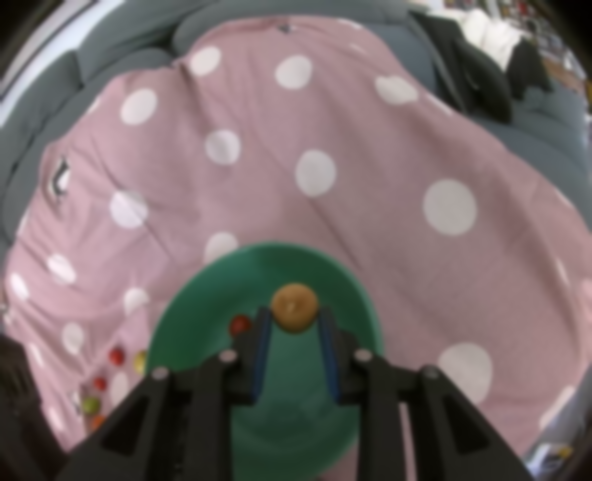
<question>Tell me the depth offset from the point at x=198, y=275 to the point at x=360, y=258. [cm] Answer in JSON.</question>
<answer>{"answer_cm": 6.3}</answer>
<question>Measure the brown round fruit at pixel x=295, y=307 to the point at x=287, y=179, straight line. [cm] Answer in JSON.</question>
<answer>{"answer_cm": 27.7}</answer>
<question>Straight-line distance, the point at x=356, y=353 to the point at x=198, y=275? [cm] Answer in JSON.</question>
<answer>{"answer_cm": 18.7}</answer>
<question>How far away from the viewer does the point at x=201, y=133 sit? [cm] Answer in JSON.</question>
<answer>{"answer_cm": 33.3}</answer>
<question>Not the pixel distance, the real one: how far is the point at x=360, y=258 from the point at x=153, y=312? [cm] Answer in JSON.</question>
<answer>{"answer_cm": 30.9}</answer>
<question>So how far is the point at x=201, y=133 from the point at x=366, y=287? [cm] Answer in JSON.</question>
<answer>{"answer_cm": 35.9}</answer>
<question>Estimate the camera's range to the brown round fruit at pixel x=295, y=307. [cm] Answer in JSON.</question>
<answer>{"answer_cm": 11.3}</answer>
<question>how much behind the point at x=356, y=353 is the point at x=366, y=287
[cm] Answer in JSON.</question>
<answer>{"answer_cm": 18.3}</answer>
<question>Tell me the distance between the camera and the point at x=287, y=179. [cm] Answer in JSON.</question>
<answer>{"answer_cm": 34.9}</answer>
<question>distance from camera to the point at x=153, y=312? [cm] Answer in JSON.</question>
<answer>{"answer_cm": 28.9}</answer>
